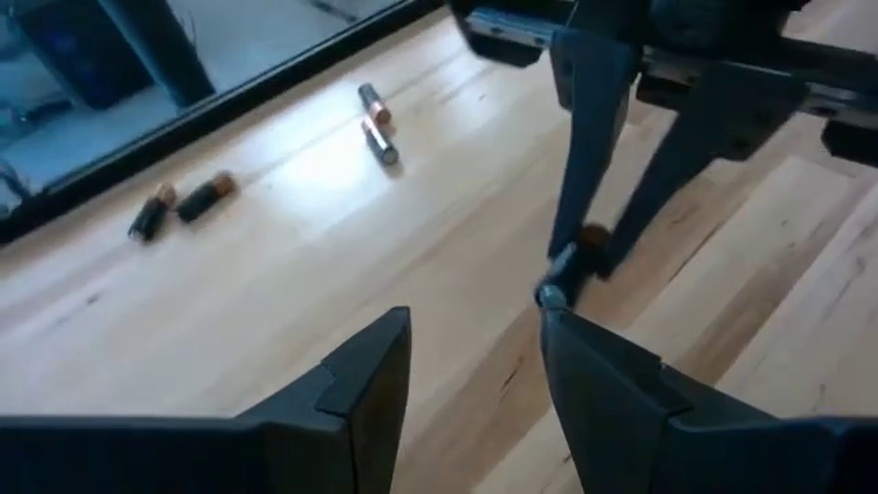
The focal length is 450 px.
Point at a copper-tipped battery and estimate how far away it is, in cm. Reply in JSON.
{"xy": [217, 187], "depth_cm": 33.4}
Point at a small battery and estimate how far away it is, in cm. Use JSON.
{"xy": [382, 148], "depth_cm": 32.2}
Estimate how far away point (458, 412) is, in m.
0.21
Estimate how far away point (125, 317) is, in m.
0.27
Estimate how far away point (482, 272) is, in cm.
25.5
